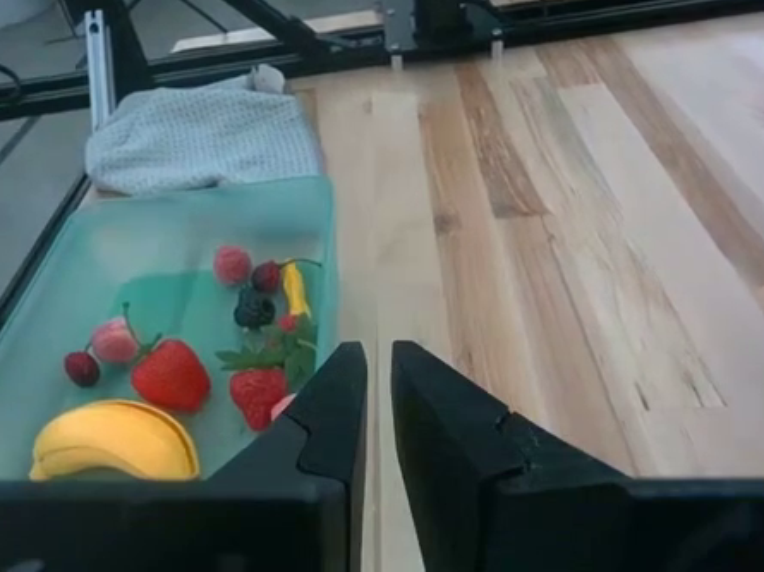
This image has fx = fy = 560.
Would the red strawberry @ (172, 383) go between two walls 7 cm apart? Yes or no? Answer: Yes
Out of the container @ (134, 248) and the banana @ (119, 435), which one is the farther away? Answer in a sentence. Answer: From the camera's viewpoint, the farther of the container @ (134, 248) and the banana @ (119, 435) is the container.
How far is the red strawberry @ (172, 383) from where the picture was taken? [cm] Answer in a sentence. Answer: The camera is separated from the red strawberry @ (172, 383) by 31.8 cm.
how long is the thing, the banana @ (119, 435)
[cm] Tell me briefly. Answer: The length of the banana @ (119, 435) is about 8.2 cm.
Length of the straight line joining the banana @ (119, 435) and the container @ (134, 248)? [cm] Answer in a sentence. Answer: The distance separating the banana @ (119, 435) and the container @ (134, 248) is roughly 16.5 cm.
